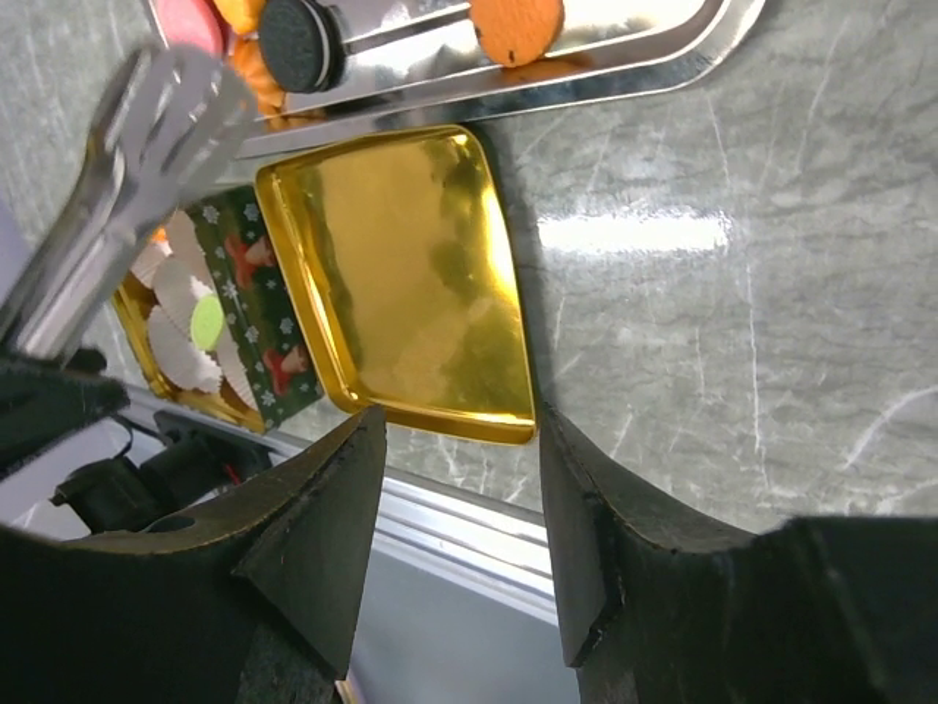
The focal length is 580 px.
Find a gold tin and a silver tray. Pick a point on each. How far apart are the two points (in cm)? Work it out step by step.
Gold tin: at (389, 233), depth ~ 33.1 cm
Silver tray: at (633, 47), depth ~ 21.4 cm
Gap in the image plane ~ 11.9 cm
Depth gap = 33.1 - 21.4 = 11.7 cm
Distance = sqrt(gap in the image plane**2 + depth gap**2) = sqrt(11.9**2 + 11.7**2) = 16.7 cm
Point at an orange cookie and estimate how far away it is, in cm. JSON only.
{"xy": [516, 30], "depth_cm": 23.2}
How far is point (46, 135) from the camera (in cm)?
51.9
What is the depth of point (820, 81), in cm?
19.1
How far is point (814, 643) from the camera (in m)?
0.032
